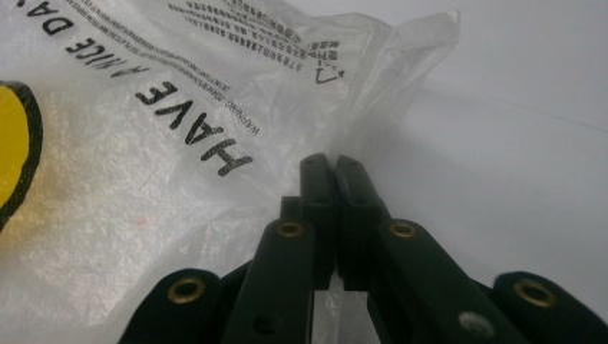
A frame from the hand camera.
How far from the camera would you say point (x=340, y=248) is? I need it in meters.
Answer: 0.083 meters
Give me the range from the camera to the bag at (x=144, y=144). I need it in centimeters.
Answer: 14.9 centimeters
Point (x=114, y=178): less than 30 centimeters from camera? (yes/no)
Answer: Yes
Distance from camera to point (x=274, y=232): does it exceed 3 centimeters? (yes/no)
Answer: Yes
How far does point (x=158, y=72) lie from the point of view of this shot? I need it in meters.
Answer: 0.165 meters
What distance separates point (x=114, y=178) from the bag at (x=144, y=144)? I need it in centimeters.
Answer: 2.1 centimeters
